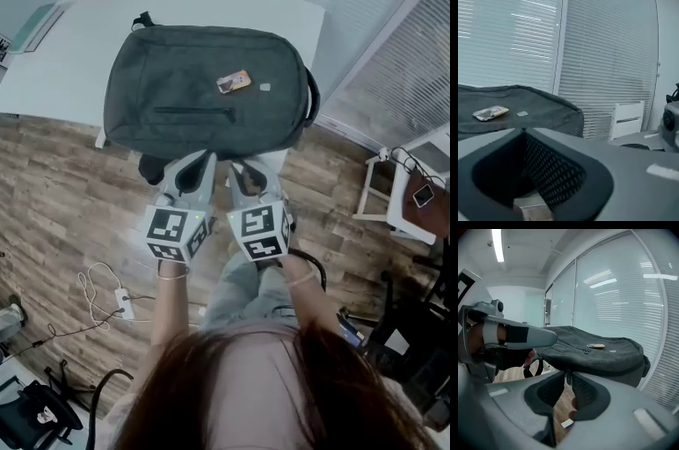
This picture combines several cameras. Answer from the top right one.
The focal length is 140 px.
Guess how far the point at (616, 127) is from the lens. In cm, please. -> 104.8 cm, roughly.
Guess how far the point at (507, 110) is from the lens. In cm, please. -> 27.8 cm, roughly.
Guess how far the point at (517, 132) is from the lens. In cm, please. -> 10.8 cm, roughly.
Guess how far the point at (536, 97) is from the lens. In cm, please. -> 35.9 cm, roughly.
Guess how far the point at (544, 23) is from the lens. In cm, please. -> 67.4 cm, roughly.
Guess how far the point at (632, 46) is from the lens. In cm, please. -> 109.3 cm, roughly.
